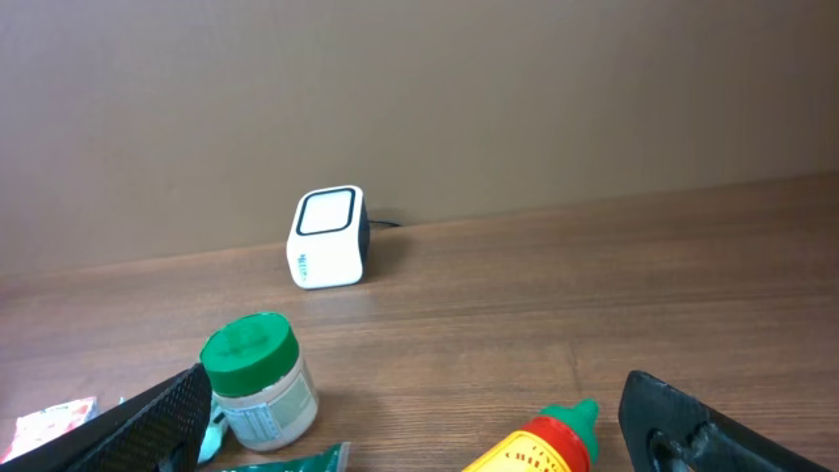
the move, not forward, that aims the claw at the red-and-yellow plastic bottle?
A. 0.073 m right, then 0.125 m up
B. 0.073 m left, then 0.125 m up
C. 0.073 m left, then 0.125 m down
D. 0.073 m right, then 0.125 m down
D
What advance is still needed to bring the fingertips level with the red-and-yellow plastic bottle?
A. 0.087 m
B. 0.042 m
A
